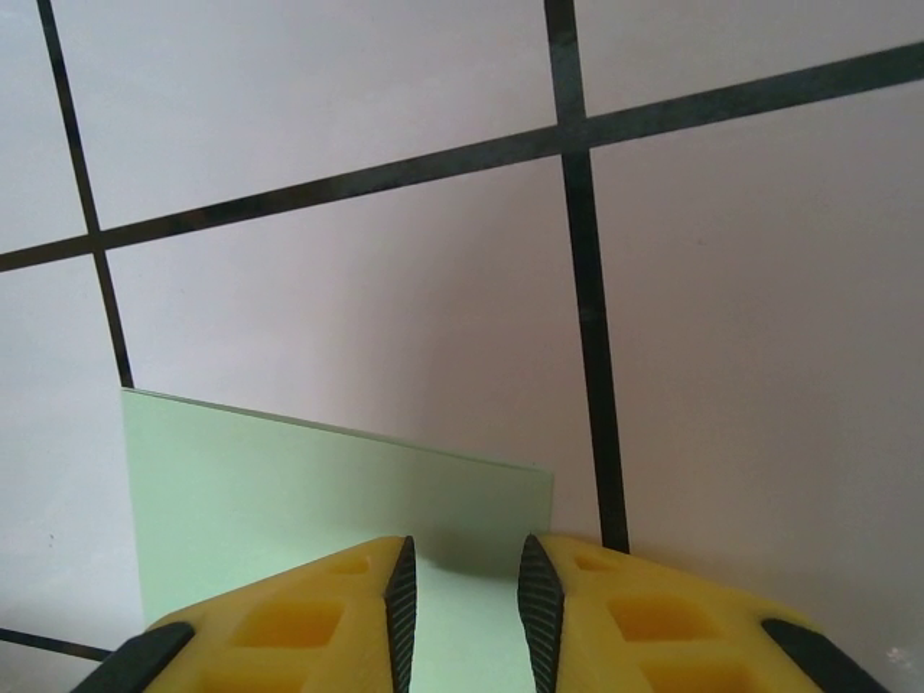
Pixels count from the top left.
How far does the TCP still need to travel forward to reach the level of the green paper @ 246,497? 2.1 centimeters
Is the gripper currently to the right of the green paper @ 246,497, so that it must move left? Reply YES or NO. YES
